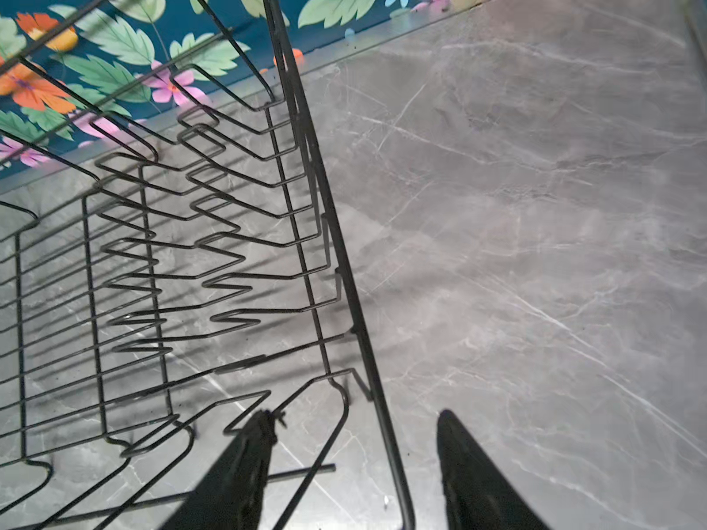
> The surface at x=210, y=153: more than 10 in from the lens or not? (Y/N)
Y
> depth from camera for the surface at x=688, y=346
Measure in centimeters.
18.8
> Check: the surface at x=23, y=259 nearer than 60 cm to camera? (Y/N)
Y
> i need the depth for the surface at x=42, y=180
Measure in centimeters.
36.7
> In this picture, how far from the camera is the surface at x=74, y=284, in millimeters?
330
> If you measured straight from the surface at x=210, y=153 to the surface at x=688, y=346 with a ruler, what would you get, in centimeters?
40.4
